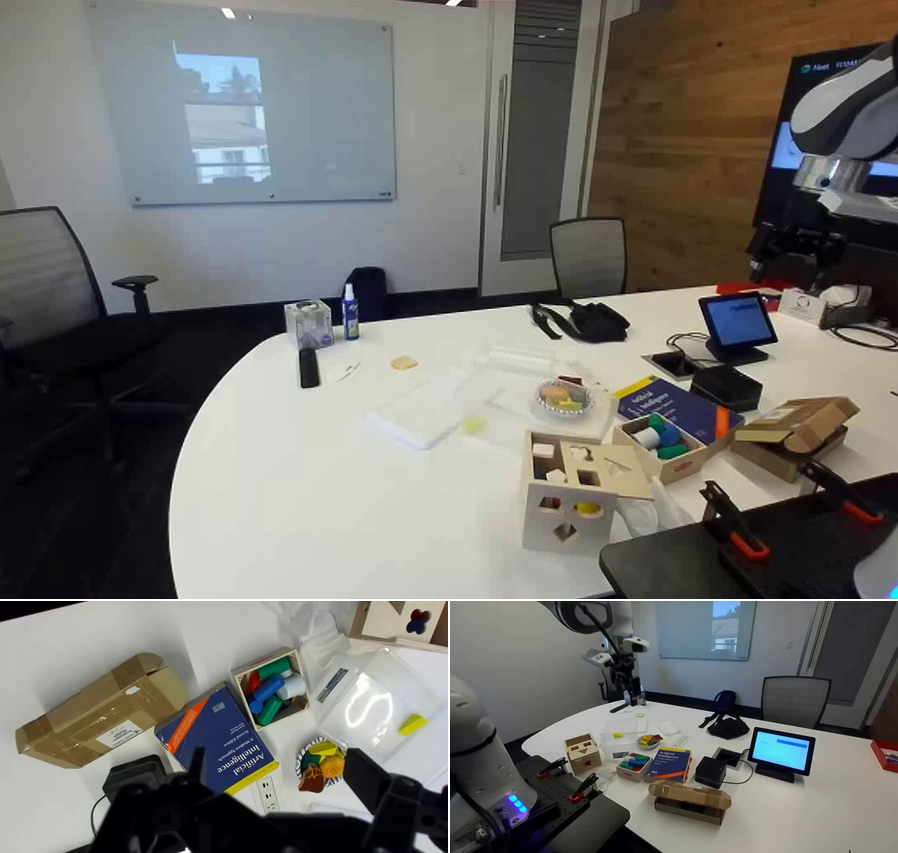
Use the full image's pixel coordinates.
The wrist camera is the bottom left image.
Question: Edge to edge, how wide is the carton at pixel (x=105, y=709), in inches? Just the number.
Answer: 5.0

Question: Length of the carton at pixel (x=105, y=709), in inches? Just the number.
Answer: 11.6

